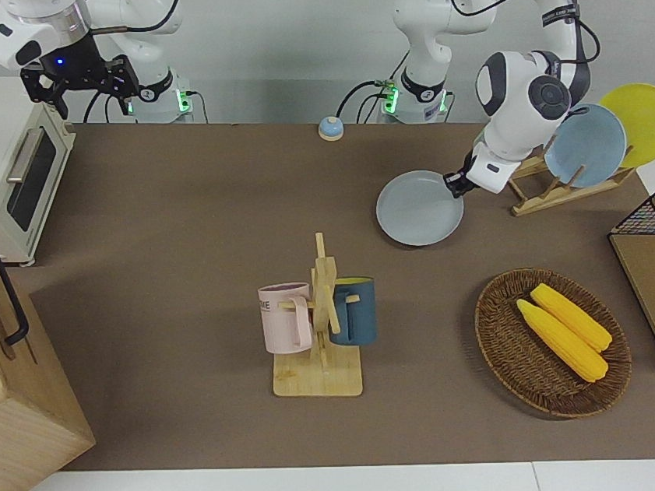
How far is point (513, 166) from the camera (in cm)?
84.1
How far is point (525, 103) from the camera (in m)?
0.736
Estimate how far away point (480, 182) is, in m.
0.843
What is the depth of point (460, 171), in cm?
95.0
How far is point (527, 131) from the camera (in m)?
0.755
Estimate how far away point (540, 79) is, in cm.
73.5
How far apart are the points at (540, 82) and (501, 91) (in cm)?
6.3
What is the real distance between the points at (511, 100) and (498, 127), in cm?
5.0
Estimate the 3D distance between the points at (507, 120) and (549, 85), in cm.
7.8
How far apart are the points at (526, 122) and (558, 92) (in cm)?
6.2
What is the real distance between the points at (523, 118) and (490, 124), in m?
0.095
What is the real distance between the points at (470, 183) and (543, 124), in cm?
23.7
